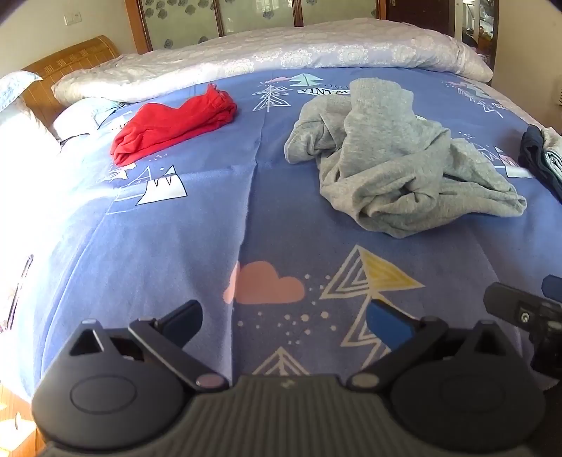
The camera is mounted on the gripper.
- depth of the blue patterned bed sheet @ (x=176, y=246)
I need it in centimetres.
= 26.8
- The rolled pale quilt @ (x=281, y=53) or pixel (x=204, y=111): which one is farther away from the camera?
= rolled pale quilt @ (x=281, y=53)
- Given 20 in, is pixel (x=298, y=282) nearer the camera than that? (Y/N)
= Y
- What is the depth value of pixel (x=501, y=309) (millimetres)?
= 109
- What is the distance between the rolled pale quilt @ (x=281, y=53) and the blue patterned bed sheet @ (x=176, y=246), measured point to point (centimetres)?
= 74.8
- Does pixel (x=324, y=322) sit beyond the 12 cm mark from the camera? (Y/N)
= Y
